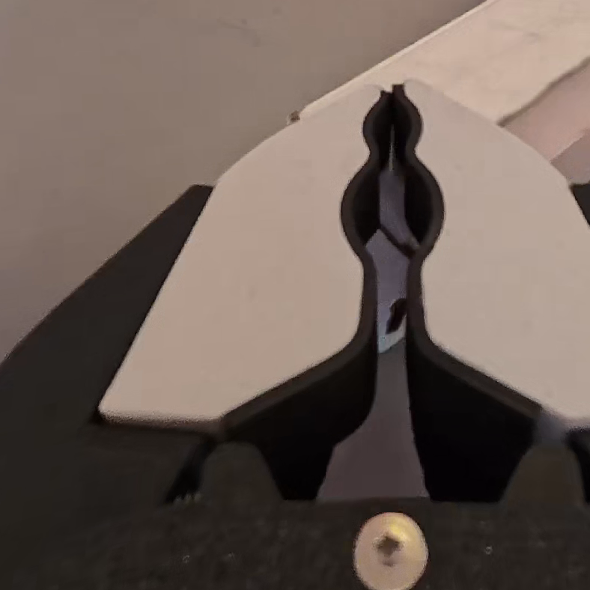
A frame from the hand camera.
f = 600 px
How far is the grey table at <70, 77> beyond the white mailer box at <560, 38> as seen from the camera?
1: 0.06 metres
2: 0.04 metres
3: 0.15 metres
4: 0.10 metres
Answer: 3: 0.15 metres
How far away does point <388, 195> sit from the point where this was shot?
1: 0.55 metres
2: 0.14 metres
3: 0.07 metres
4: 0.28 metres
Answer: 2: 0.14 metres
How far is point <146, 569> from me, looking through this camera?
1: 0.06 metres
2: 0.09 metres
3: 0.14 metres
4: 0.21 metres
Answer: 1: 0.06 metres
Distance between point <146, 569> and the grey table at <70, 77> please
1: 1.56 metres
2: 0.28 metres
3: 0.88 metres
4: 0.50 metres
Answer: 2: 0.28 metres
Give me the depth of point <76, 456>.
1: 0.04 metres
2: 0.07 metres
Answer: 2: 0.07 metres
Guess how far point <115, 436> is from the lens.
1: 0.29 metres
2: 0.07 metres
3: 0.04 metres
4: 0.14 metres
Answer: 2: 0.07 metres
what is distance between the white mailer box at <560, 38> and point <76, 456>
1: 0.08 metres
2: 0.14 metres
Answer: 2: 0.14 metres
